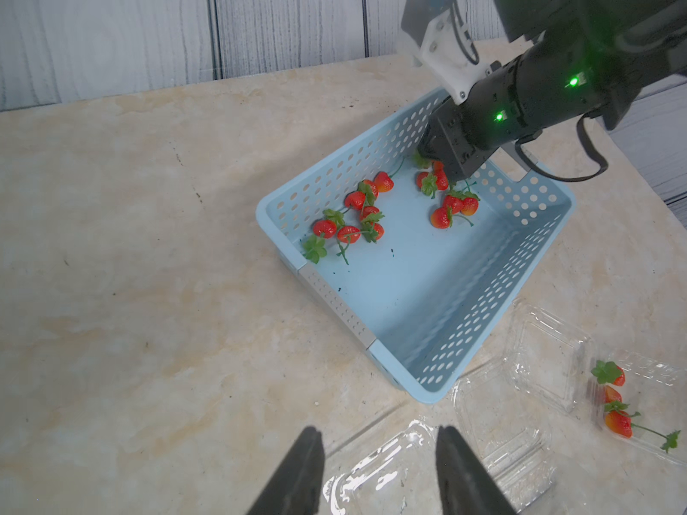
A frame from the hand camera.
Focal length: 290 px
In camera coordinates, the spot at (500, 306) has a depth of 24cm.
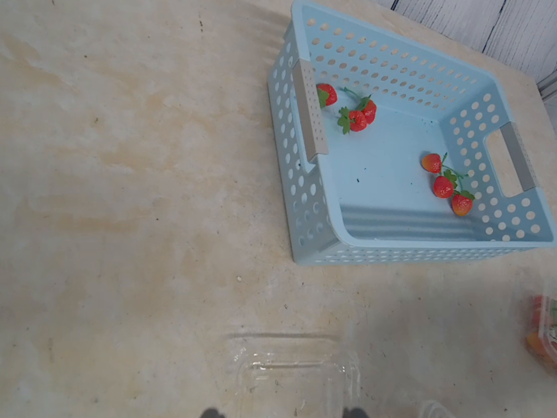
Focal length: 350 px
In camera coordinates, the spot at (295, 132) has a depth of 29cm.
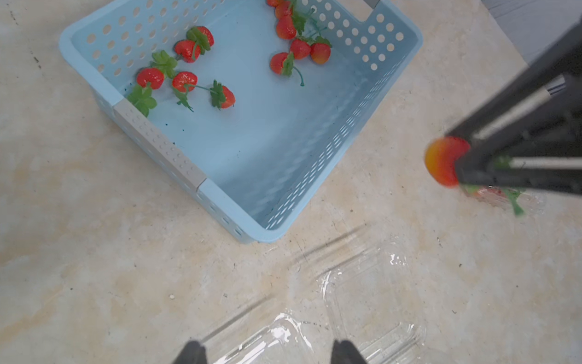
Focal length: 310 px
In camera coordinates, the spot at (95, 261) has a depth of 24cm.
